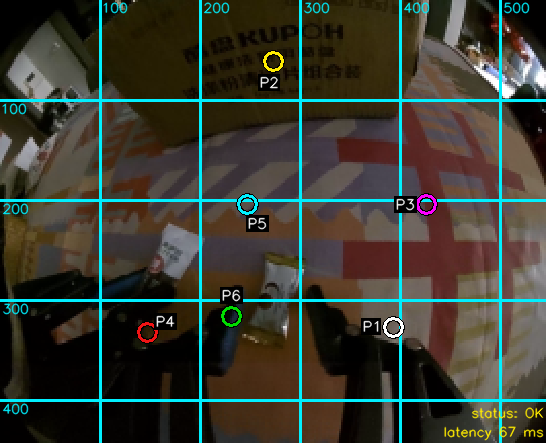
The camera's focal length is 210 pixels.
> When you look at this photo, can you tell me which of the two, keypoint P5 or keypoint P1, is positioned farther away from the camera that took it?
keypoint P5
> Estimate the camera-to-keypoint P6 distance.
approximately 90mm
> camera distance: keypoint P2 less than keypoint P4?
yes
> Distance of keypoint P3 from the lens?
approximately 130mm
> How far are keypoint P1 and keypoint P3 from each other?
approximately 94mm
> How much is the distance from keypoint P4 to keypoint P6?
approximately 106mm
